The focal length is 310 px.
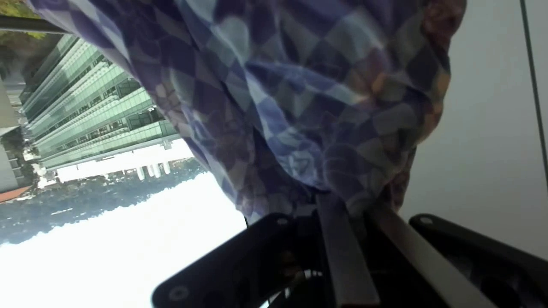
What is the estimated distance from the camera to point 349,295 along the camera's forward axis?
0.07m

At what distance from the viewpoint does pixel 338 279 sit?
0.08m

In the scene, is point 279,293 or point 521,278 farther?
point 279,293

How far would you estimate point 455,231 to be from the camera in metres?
0.11

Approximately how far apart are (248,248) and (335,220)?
0.03 m

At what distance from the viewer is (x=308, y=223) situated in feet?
0.40

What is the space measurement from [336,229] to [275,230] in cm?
2.1

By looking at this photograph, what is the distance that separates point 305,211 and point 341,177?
26 millimetres

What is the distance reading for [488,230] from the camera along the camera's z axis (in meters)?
0.69

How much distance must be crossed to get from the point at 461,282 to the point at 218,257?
0.07 m

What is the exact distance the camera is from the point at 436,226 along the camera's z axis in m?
0.12

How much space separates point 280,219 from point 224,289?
0.04 m

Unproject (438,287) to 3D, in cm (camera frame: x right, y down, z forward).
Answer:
(4.0, 3.3, 7.7)

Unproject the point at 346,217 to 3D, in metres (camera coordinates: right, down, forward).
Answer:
(0.026, 0.023, 0.115)

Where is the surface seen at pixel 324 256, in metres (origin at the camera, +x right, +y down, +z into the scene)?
(0.014, 0.030, 0.092)

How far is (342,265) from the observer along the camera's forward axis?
3.43 inches

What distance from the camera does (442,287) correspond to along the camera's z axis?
0.08 m

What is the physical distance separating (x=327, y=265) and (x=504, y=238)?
75.9 cm

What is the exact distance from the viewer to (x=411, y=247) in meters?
0.10
